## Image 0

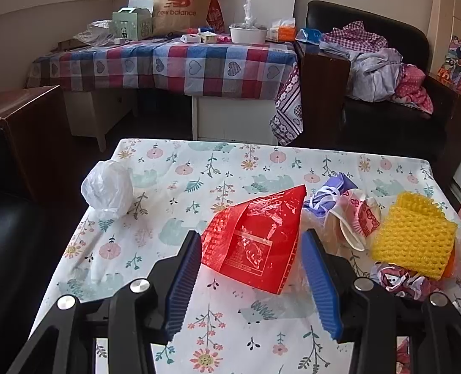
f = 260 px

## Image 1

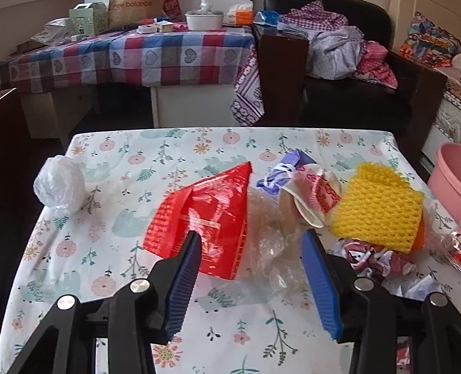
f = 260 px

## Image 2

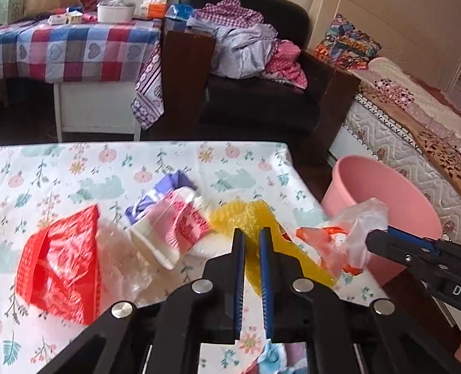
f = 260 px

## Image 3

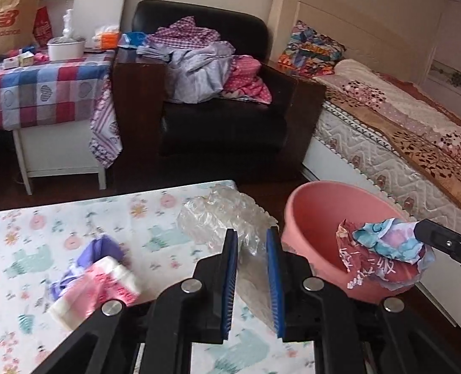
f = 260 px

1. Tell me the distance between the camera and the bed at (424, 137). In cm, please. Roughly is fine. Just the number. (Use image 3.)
91
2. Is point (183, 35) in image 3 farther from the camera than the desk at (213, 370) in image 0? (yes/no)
Yes
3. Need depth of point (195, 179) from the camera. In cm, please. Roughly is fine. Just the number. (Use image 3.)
109
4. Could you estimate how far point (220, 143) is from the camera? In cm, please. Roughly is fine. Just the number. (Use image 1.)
36
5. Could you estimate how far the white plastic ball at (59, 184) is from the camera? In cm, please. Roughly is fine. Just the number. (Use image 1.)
22
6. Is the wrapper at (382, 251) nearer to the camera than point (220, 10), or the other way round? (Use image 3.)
wrapper at (382, 251)
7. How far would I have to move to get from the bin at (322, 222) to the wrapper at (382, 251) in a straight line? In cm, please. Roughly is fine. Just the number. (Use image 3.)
24
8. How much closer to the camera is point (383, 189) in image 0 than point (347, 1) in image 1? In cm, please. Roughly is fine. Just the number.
77
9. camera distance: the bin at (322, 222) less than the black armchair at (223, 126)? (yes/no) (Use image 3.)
Yes
